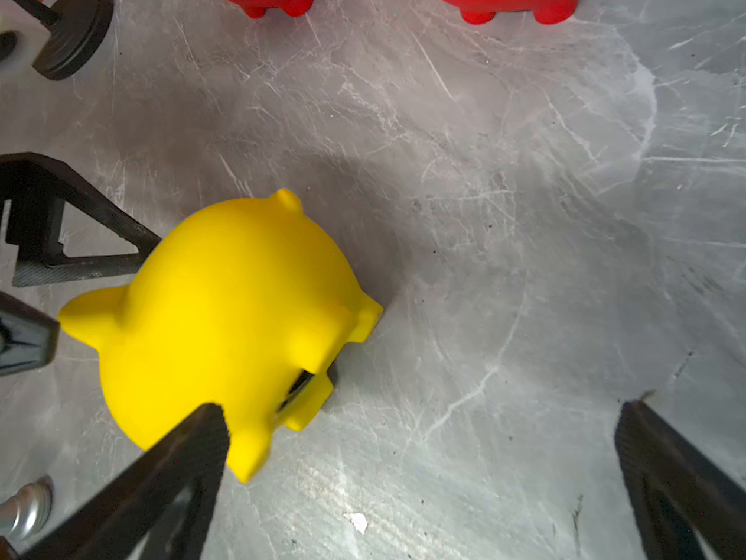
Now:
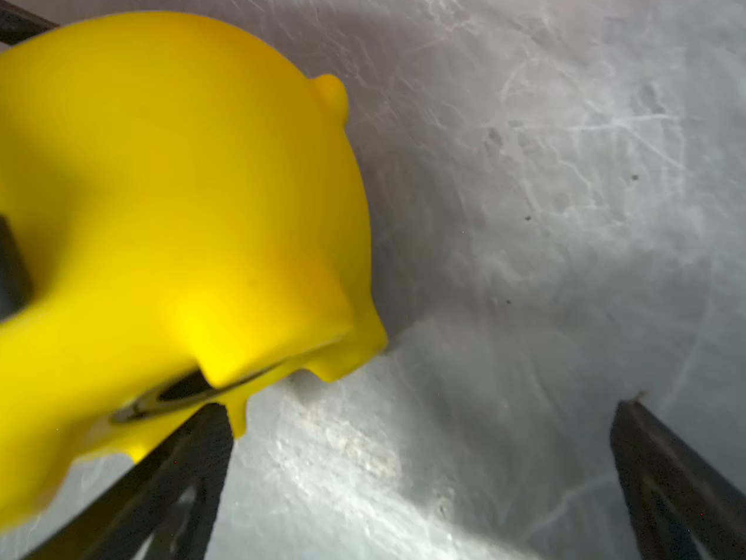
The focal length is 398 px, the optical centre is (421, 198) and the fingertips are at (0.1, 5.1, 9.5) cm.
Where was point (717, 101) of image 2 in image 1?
[532, 182]
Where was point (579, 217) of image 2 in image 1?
[461, 250]
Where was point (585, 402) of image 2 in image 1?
[461, 353]
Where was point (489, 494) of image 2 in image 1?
[410, 411]
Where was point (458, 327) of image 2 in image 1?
[395, 318]
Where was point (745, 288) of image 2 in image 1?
[541, 285]
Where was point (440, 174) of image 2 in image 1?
[387, 227]
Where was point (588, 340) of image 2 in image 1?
[463, 319]
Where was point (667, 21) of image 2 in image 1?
[509, 136]
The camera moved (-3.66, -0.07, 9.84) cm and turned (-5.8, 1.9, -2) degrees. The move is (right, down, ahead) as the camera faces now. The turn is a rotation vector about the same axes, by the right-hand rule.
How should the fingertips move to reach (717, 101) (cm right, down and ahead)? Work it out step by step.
In image 1: (532, 182)
Lens distortion: small
With the camera's turn undone = (532, 182) rotated by (5.8, -1.9, 2) degrees = (520, 145)
Parallax in x = 520 - 717 = -197 px
Pixels from centre = 520 - 421 = 99 px
Depth = (focal length × move right - pixels from centre × move ahead) / parallax = (398 × (-3.66) - 99 × 9.84) / (-197) = (-1456.68 - 974.16) / (-197) = -2430.84 / (-197) = 12.3 cm
Right of the camera ≈ 9.2 cm
Down from the camera ≈ -2.8 cm
Offset = (right, down, depth) - fingertips = (9.2, -2.8, 12.3) - (0.1, 5.1, 9.5) = (9.1, -7.9, 2.8) cm
Between the fingers? no
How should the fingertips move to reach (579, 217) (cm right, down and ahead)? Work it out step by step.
In image 1: (461, 250)
Lens distortion: small
With the camera's turn undone = (461, 250) rotated by (5.8, -1.9, 2) degrees = (446, 210)
Parallax in x = 446 - 579 = -133 px
Pixels from centre = 446 - 421 = 25 px
Depth = (focal length × move right - pixels from centre × move ahead) / parallax = (398 × (-3.66) - 25 × 9.84) / (-133) = (-1456.68 - 246) / (-133) = -1702.68 / (-133) = 12.8 cm
Right of the camera = (x - centre x) × depth / focal length = (579 - 421) × 12.8 / 398 = 5.1 cm
Down from the camera = (y - centre y) × depth / focal length = (217 - 198) × 12.8 / 398 = 0.6 cm
Offset = (right, down, depth) - fingertips = (5.1, 0.6, 12.8) - (0.1, 5.1, 9.5) = (5.0, -4.5, 3.3) cm
Between the fingers? no
